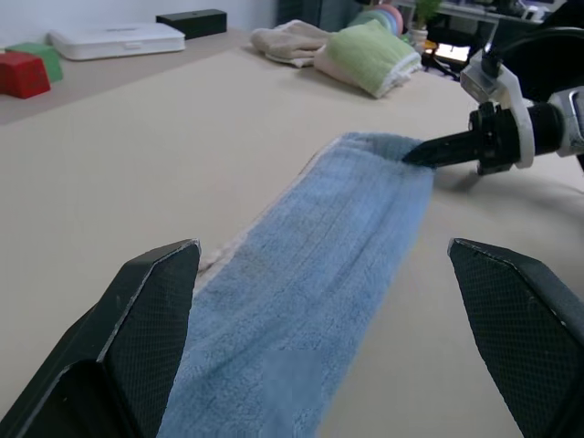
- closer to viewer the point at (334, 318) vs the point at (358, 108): the point at (334, 318)
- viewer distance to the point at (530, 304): 3 inches
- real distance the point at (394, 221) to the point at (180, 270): 9 inches
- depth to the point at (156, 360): 3 inches
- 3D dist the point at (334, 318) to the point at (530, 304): 6 inches
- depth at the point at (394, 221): 12 inches
